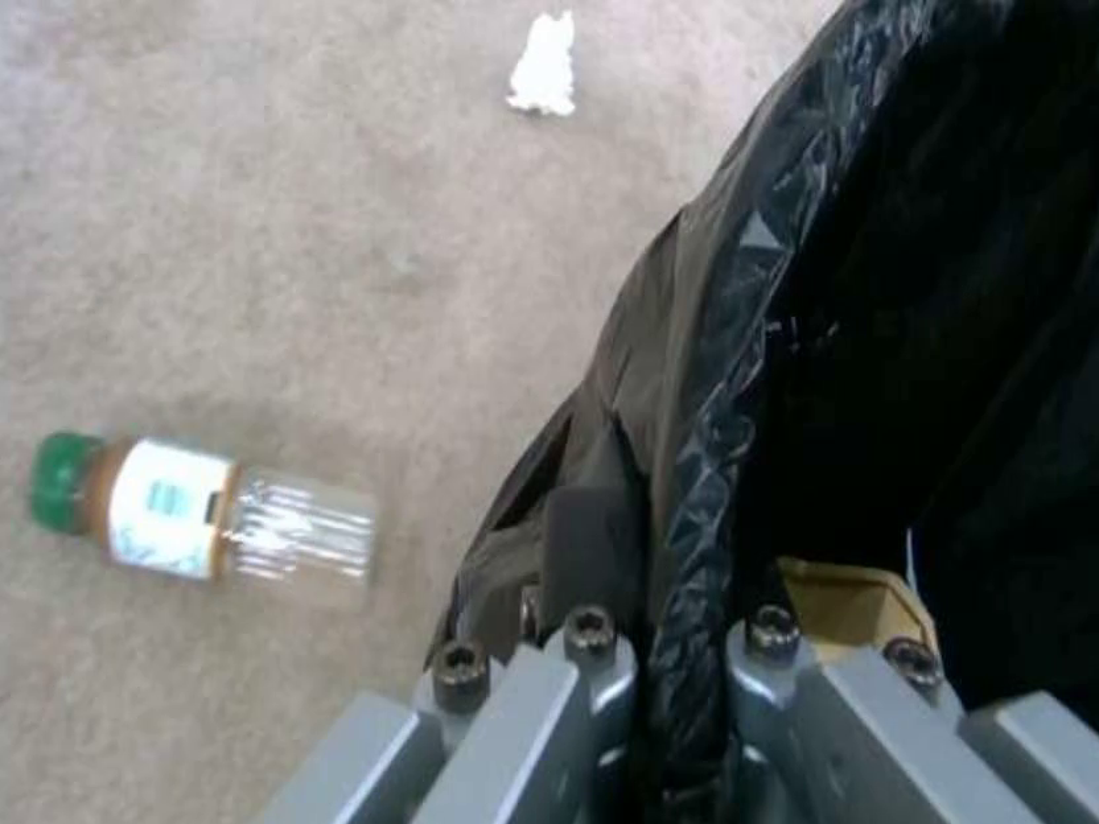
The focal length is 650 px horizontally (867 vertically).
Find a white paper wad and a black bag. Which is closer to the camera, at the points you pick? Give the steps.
White paper wad: pixel (544, 65), depth ~ 54.3 cm
Black bag: pixel (953, 264), depth ~ 17.3 cm
Compare the depths: 17.3 < 54.3
Closer: black bag
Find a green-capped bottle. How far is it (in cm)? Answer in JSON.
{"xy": [200, 507], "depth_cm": 32.5}
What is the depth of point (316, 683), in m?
0.365
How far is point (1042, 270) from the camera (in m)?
0.171
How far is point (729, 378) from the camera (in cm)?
9.6
